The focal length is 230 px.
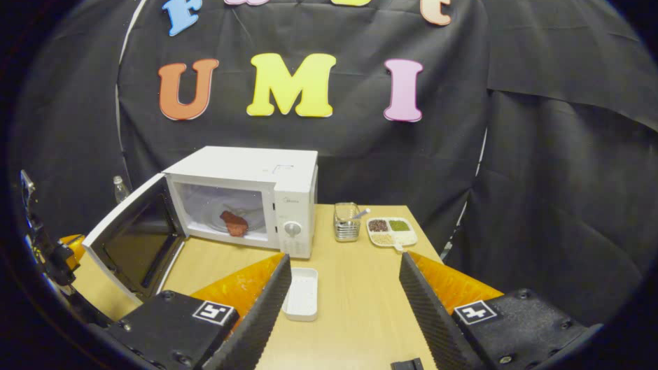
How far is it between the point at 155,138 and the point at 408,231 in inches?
46.28

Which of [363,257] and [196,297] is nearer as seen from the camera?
[196,297]

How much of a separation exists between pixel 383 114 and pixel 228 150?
61.7 cm

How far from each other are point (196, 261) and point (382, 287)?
0.497m

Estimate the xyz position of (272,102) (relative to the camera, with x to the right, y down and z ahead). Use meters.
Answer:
(-0.236, -0.381, 0.849)

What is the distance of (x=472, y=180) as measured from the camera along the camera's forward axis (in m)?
0.971

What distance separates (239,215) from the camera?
2.081 ft

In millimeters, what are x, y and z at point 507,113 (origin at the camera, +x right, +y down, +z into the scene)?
(776, -339, 700)

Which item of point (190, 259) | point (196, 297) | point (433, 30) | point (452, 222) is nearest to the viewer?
point (196, 297)

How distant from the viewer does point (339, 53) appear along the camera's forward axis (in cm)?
77.5

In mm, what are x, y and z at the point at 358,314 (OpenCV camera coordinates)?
(59, 324, 414)

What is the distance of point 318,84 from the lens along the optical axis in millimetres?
827

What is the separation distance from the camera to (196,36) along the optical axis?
64.4 cm

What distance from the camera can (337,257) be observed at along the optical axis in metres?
0.606

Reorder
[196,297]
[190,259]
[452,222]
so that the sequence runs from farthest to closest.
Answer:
[452,222] > [190,259] > [196,297]

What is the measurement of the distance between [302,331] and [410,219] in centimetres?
60.0

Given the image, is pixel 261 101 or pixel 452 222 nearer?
pixel 261 101

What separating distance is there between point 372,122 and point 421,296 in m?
0.860

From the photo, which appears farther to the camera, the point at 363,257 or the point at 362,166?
the point at 362,166

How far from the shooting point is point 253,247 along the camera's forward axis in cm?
60.2

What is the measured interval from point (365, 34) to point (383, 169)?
2.233 ft

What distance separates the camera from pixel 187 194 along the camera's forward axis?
22.22 inches

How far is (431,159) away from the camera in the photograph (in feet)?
3.056
